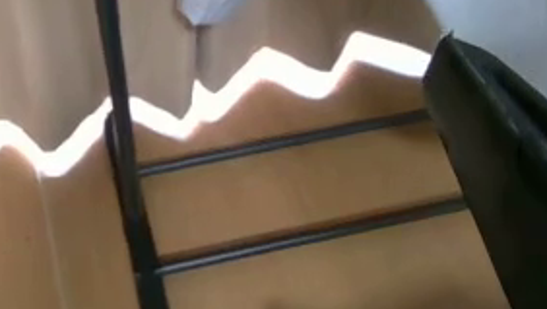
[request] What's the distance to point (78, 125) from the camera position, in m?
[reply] 1.036 meters
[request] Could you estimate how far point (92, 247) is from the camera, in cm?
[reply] 96.4 centimeters
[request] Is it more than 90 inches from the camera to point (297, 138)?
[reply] no
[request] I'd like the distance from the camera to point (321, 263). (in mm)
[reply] 988 millimeters
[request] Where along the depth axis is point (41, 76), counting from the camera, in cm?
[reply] 90.2 centimeters
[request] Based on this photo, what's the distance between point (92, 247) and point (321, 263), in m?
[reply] 0.344 meters
